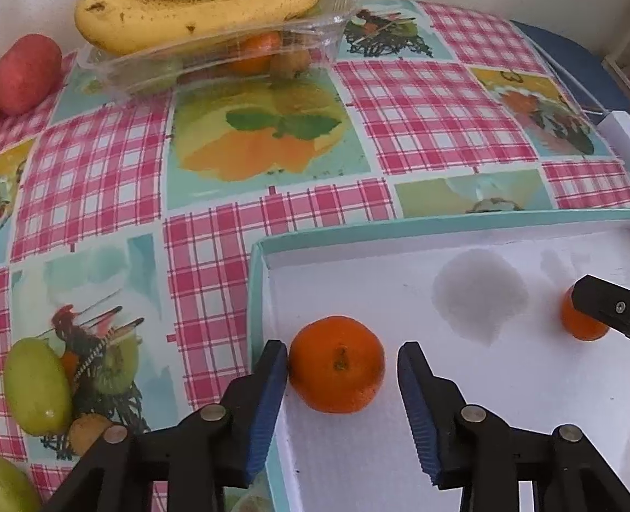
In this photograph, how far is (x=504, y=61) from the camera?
258 millimetres

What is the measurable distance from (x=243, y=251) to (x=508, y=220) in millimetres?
137

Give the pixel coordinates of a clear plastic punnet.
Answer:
[224, 56]

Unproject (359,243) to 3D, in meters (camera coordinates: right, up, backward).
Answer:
(0.021, 0.006, -0.154)

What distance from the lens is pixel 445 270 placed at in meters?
0.165

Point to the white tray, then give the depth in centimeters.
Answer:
(542, 237), 17.3 centimeters

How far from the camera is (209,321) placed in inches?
6.09

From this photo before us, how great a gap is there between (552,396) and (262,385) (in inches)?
6.27

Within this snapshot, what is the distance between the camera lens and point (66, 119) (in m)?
0.203

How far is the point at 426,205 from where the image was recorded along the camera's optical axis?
0.578 feet

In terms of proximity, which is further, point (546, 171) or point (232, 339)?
point (546, 171)

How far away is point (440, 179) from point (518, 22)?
1.174ft

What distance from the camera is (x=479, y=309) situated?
158mm

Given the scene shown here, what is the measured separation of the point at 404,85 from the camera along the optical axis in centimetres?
22.0

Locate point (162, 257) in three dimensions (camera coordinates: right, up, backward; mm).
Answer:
(-80, 0, -162)

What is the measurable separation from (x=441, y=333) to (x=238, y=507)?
0.131 meters

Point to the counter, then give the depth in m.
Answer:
[104,182], 0.175 m

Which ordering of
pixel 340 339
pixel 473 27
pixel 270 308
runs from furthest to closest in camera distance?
pixel 473 27 → pixel 270 308 → pixel 340 339

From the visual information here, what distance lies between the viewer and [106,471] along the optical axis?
0.051 metres

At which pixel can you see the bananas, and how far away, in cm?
(203, 1), 15.7 cm

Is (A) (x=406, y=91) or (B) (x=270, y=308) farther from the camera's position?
(A) (x=406, y=91)
